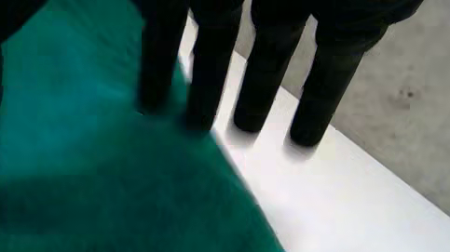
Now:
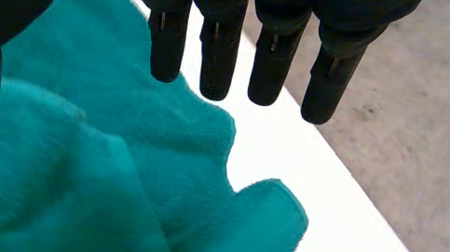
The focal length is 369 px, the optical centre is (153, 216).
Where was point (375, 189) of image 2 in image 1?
[442, 194]
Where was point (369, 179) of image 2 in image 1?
[430, 182]
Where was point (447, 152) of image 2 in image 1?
out of view
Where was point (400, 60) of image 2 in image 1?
[438, 22]
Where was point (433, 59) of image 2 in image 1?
out of view
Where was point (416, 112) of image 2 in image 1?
out of view
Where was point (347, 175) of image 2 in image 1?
[398, 182]
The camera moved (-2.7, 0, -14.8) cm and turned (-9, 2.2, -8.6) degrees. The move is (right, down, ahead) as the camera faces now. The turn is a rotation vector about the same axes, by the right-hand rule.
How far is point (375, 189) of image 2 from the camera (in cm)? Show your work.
Match in image 1: (442, 194)
Lens distortion: small
Corrected for the turn = (442, 194) rotated by (9, -2.2, 8.6) degrees = (428, 179)
Shift in x = 428 - 375 = 53 px
Pixels from centre = 428 - 153 = 275 px
Depth = (focal length × move right - pixels from centre × move ahead) / shift = (369 × (-2.7) - 275 × (-14.8)) / 53 = (-996.3 - (-4070)) / 53 = 3073.7 / 53 = 58.0 cm
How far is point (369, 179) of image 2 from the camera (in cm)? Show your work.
Match in image 1: (430, 182)
Lens distortion: small
Corrected for the turn = (430, 182) rotated by (9, -2.2, 8.6) degrees = (419, 165)
Shift in x = 419 - 369 = 50 px
Pixels from centre = 419 - 153 = 266 px
Depth = (focal length × move right - pixels from centre × move ahead) / shift = (369 × (-2.7) - 266 × (-14.8)) / 50 = (-996.3 - (-3936.8)) / 50 = 2940.5 / 50 = 58.8 cm
